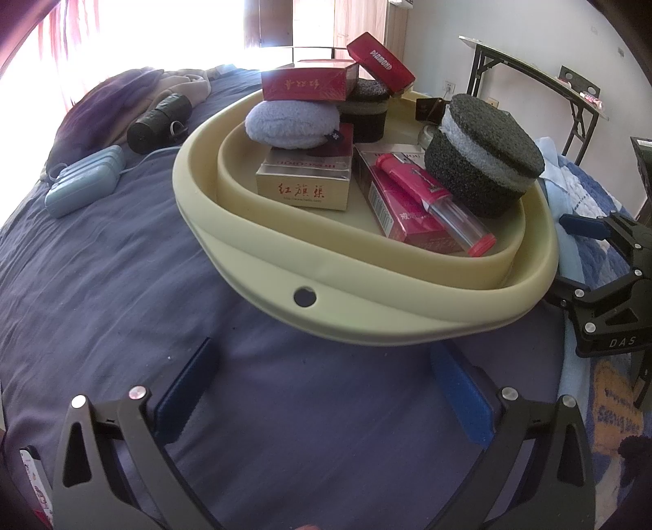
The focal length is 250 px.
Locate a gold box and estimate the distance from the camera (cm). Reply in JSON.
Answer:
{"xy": [304, 190], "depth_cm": 11.6}

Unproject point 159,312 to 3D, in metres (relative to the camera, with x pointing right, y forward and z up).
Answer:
(-0.089, 0.113, -0.025)

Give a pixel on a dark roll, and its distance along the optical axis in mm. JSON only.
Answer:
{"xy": [159, 118], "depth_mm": 201}

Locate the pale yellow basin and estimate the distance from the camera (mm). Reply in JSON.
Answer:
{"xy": [428, 322], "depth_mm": 63}

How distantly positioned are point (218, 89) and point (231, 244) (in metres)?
0.440

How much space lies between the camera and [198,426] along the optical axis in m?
0.082

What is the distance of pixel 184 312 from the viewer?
11.4 centimetres

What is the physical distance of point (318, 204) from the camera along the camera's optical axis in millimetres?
121

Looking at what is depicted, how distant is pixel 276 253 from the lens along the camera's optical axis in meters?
0.069

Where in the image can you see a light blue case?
(84, 182)

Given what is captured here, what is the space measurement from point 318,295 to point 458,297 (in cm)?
4.0

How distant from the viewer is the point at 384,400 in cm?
9.3

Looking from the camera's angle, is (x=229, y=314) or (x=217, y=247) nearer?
(x=217, y=247)

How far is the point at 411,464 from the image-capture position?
7.4 centimetres

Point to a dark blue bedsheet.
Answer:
(102,285)

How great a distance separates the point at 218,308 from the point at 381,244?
0.279ft

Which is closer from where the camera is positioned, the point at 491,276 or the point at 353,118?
the point at 491,276

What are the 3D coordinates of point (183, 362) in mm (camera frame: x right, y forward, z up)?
(-52, 77, -36)

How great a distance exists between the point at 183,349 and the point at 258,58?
7.479 feet

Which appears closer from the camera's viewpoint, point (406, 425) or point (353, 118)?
point (406, 425)

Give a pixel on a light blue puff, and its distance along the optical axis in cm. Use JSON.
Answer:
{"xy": [291, 122], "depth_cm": 10.5}

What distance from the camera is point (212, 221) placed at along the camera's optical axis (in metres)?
0.075

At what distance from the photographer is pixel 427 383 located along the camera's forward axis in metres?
0.097
